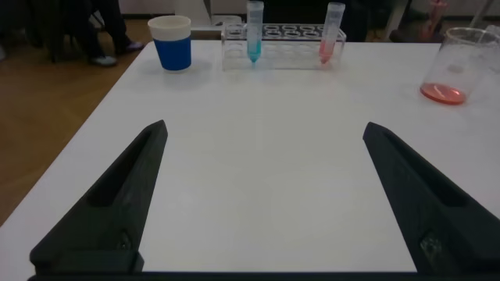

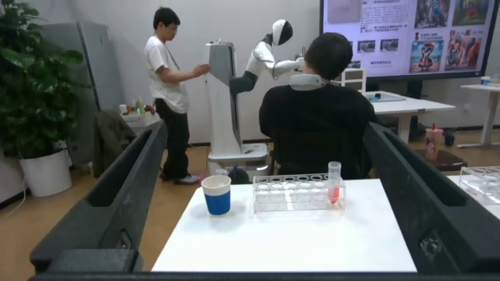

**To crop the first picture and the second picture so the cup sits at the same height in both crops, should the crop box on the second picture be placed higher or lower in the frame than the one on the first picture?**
lower

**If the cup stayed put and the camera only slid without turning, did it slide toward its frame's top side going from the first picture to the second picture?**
yes

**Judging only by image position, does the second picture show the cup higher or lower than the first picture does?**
lower

